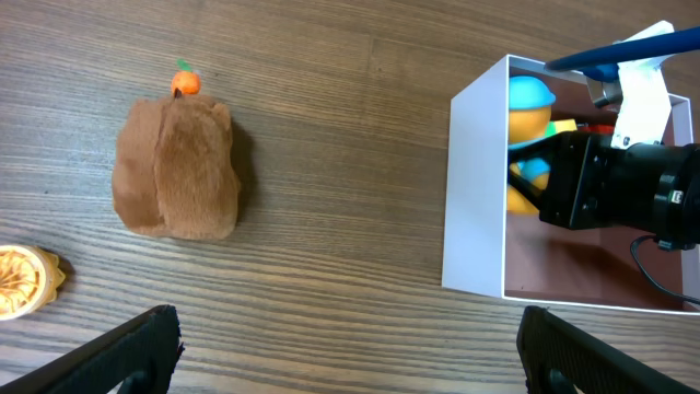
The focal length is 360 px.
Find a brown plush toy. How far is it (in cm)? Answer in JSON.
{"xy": [176, 185], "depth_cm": 21.9}
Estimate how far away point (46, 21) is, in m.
0.29
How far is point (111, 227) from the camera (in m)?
0.28
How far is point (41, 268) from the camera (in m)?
0.25
